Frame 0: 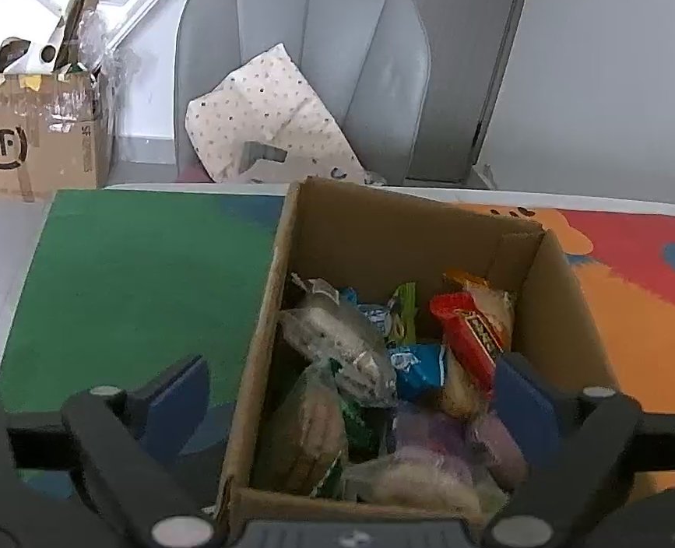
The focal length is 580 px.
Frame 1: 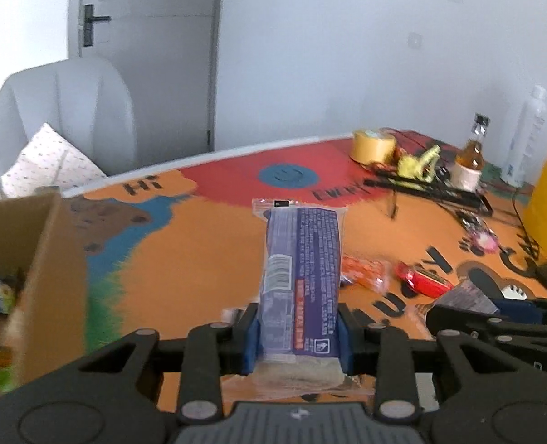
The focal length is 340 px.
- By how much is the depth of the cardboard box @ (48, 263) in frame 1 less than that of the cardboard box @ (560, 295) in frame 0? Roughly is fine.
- 119 mm
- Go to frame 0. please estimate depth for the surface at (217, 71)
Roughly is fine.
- 963 mm
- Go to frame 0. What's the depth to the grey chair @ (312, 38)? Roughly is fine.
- 1035 mm
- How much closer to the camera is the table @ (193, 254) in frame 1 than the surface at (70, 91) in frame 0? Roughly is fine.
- 1113 mm
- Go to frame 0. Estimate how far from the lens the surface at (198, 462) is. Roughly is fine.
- 282 mm
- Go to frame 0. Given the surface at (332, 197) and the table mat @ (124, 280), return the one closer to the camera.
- the surface at (332, 197)
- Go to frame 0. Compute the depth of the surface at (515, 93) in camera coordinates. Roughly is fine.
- 1949 mm
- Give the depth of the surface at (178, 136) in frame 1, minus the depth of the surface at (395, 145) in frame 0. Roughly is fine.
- 935 mm
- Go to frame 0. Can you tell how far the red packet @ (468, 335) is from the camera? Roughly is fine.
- 301 mm
